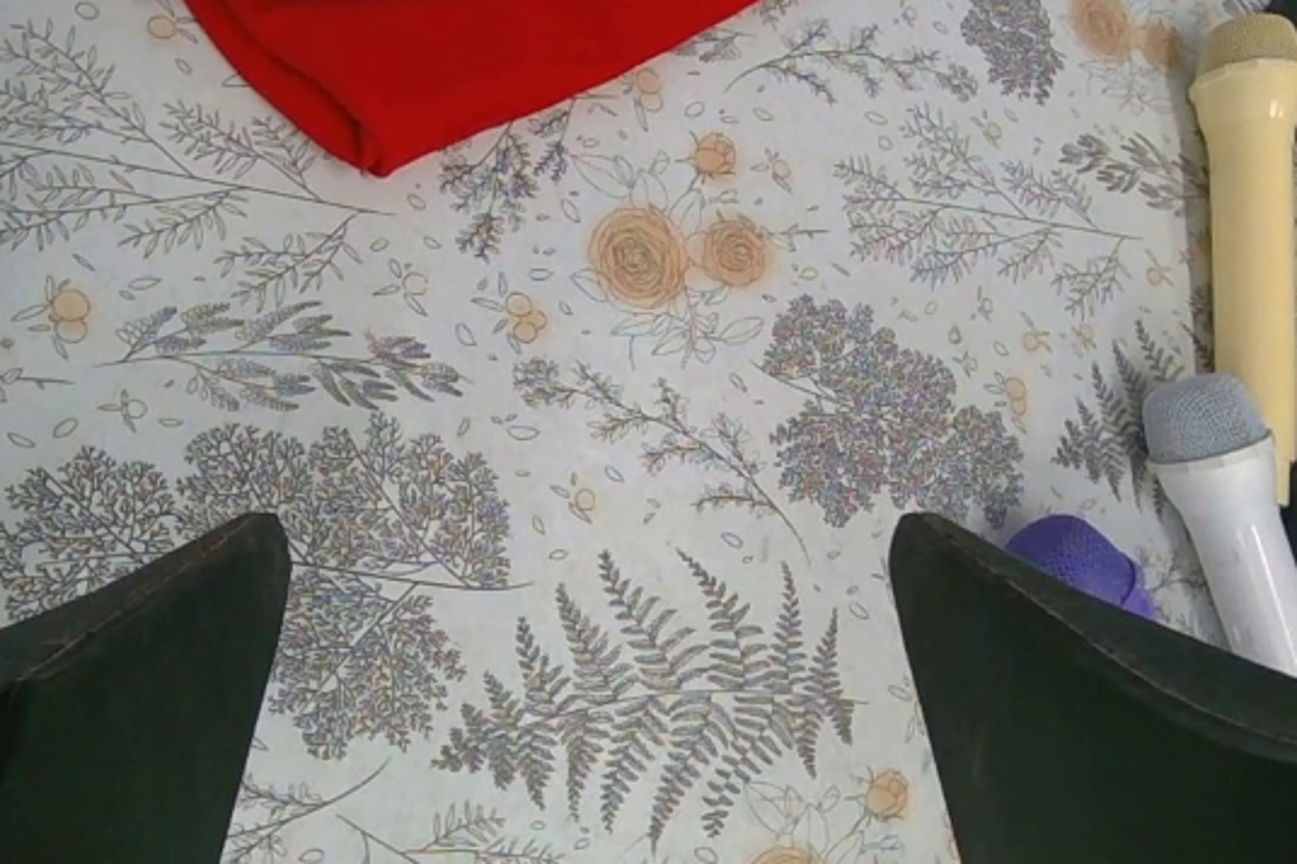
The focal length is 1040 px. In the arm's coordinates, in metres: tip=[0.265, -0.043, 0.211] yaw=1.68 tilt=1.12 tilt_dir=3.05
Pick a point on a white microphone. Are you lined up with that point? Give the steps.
White microphone: pixel (1206, 434)
Spot straight below the gripper: (365, 570)
Error right in the picture ≈ 0.333 m
Error up in the picture ≈ 0.059 m
Picture right, in the arm's axes = (cos(yaw), sin(yaw)) = (cos(1.68), sin(1.68)) = (-0.109, 0.994)
Picture up, in the arm's axes = (-sin(yaw), cos(yaw)) = (-0.994, -0.109)
Move = error right × picture right + error up × picture up = 0.333 × (-0.109, 0.994) + 0.059 × (-0.994, -0.109) = (-0.095, 0.325) m
Target = tip + move = (0.265, -0.043) + (-0.095, 0.325) = (0.170, 0.282) m
Length of the move = √((-0.095)² + 0.325²) = 0.339 m
Lined up (within 0.02 m)? 0.339 ≥ 0.02, so no
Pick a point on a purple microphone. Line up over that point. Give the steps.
Purple microphone: pixel (1056, 543)
Spot straight below the gripper: (365, 570)
Error right in the picture ≈ 0.252 m
Error up in the picture ≈ 0.013 m
Picture right, in the arm's axes = (cos(yaw), sin(yaw)) = (cos(1.68), sin(1.68)) = (-0.109, 0.994)
Picture up, in the arm's axes = (-sin(yaw), cos(yaw)) = (-0.994, -0.109)
Move = error right × picture right + error up × picture up = 0.252 × (-0.109, 0.994) + 0.013 × (-0.994, -0.109) = (-0.040, 0.249) m
Target = tip + move = (0.265, -0.043) + (-0.040, 0.249) = (0.225, 0.206) m
Length of the move = √((-0.040)² + 0.249²) = 0.252 m
Already lined up (within 0.02 m)? 0.252 ≥ 0.02, so no
